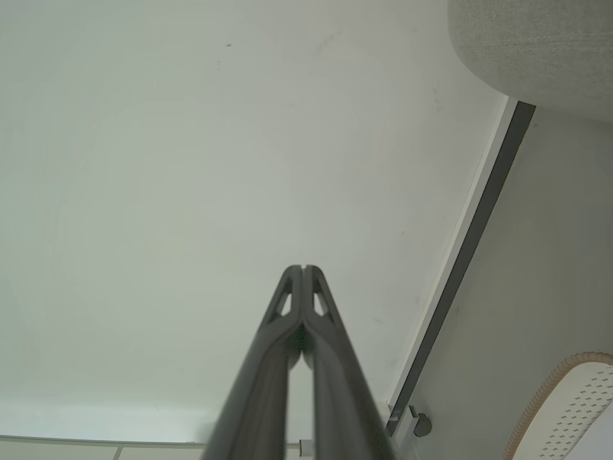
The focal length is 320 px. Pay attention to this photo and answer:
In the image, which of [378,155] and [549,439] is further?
[378,155]

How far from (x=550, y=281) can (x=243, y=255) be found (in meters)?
0.630

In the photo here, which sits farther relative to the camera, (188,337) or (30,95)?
(188,337)

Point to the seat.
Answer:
(589, 58)

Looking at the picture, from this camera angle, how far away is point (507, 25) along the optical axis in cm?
25.4

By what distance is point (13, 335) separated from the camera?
80.2 cm

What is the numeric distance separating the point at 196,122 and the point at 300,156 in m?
0.205

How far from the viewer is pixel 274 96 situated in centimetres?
59.2

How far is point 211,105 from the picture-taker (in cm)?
59.1

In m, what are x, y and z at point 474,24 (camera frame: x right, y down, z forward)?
(0.156, -0.192, 0.299)

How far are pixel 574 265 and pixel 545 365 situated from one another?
0.635 feet

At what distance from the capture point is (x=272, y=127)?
617mm

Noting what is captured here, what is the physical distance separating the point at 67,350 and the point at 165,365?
10.61 inches

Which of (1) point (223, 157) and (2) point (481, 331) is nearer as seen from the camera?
(1) point (223, 157)

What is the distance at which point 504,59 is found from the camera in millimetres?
281

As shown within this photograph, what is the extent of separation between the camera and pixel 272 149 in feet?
2.084

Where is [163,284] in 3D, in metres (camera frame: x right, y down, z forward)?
(-0.354, 0.135, 0.763)

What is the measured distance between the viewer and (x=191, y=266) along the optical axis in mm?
746
